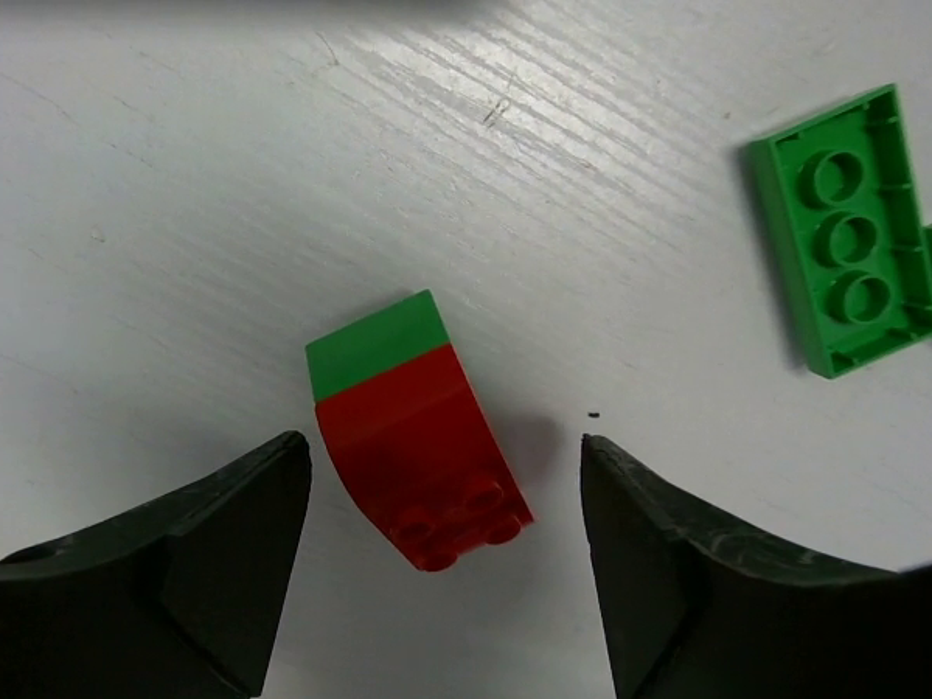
Input: For the green brick located at (384, 340) to end up at the green lego located at (836, 182), does it shift right or left?
(1) left
(2) right
Output: 2
Input: Down or up in the picture: which way must the green brick located at (384, 340) go to end up at the green lego located at (836, 182)?
(1) up
(2) down
Output: 1
Input: Would the fingertips stop short of being level with the green lego located at (836, 182) if the gripper moved 3 cm the way it points?
(1) No
(2) Yes
Output: 2
